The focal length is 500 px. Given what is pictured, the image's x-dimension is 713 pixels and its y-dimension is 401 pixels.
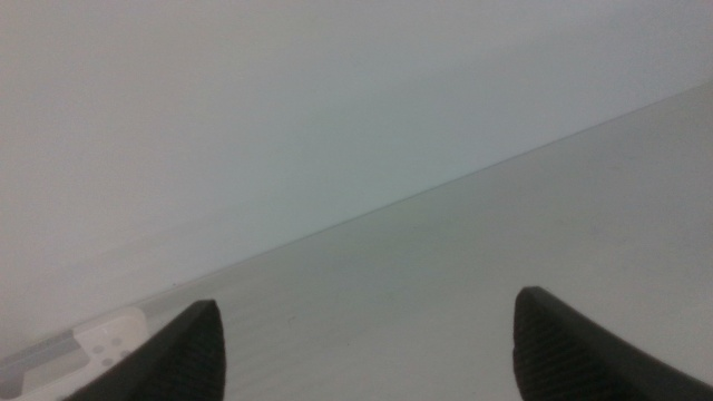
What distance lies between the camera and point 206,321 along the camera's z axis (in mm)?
105

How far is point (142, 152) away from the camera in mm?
546

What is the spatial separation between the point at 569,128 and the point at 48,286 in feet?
2.32

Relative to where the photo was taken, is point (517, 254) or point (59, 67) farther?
point (517, 254)

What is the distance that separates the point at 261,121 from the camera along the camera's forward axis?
569 mm

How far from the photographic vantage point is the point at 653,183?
64.9 centimetres

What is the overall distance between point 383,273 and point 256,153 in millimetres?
210

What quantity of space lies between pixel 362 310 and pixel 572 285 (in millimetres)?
230

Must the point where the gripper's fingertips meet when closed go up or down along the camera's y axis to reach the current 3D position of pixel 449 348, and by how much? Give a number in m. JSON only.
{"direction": "down", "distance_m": 0.120}

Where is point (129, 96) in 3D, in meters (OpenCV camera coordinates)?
(-0.229, -0.105, 0.514)

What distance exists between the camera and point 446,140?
0.66 metres

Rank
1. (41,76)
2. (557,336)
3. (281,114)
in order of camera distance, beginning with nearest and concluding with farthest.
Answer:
1. (557,336)
2. (41,76)
3. (281,114)

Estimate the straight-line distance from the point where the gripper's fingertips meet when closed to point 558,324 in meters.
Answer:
0.04

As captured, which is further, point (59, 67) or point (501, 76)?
point (501, 76)

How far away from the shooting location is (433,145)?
26.01 inches

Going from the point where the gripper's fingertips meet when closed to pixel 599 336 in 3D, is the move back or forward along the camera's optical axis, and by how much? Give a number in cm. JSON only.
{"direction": "back", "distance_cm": 2.7}

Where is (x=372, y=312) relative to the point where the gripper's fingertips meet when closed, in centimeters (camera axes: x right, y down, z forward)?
(1.5, 9.6, 45.1)

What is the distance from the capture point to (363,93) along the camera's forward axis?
58.9 centimetres

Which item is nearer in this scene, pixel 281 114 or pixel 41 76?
pixel 41 76

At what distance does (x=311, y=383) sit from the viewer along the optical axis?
0.51 m

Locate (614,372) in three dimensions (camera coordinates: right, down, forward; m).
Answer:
(0.041, 0.027, 0.080)

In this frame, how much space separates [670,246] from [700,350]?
0.453 feet

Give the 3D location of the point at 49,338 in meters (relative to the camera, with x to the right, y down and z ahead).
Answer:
(-0.376, 0.169, 0.622)

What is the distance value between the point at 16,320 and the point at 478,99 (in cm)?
62.2

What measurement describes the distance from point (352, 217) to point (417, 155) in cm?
12.1

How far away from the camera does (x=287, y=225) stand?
655mm

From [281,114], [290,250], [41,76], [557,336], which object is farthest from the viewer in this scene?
[290,250]
